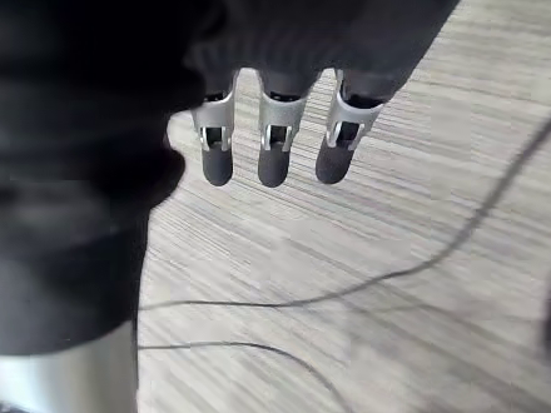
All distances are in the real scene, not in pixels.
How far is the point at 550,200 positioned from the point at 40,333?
63.9 centimetres

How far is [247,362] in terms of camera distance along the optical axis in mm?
681

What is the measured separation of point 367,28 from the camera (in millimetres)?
82

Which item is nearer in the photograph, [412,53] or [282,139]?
[412,53]

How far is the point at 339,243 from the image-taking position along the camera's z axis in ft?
2.14

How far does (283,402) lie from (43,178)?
2.243 ft

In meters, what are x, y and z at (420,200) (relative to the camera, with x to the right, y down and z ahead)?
(0.216, -0.006, 0.620)

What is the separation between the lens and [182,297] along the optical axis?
2.534ft

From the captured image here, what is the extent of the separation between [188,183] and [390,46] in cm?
76.3

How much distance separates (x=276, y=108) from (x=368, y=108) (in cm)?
3.1

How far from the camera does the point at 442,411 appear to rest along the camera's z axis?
54.2 cm

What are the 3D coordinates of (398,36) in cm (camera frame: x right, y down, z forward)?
(2.4, -3.3, 8.5)

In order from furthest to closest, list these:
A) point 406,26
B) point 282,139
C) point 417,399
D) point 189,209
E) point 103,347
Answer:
point 189,209 > point 417,399 > point 282,139 > point 406,26 > point 103,347

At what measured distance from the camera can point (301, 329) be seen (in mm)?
650

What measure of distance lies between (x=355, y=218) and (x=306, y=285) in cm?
14.0

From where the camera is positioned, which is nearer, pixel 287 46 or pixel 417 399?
pixel 287 46

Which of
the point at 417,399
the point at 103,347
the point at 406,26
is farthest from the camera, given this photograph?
the point at 417,399

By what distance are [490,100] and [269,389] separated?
22.41 inches

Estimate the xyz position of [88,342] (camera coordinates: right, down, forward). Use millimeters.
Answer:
(-33, 24, 60)

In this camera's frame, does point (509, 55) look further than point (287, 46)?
Yes

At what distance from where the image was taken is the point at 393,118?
665mm

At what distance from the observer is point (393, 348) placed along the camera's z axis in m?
0.59

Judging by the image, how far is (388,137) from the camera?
0.66 metres
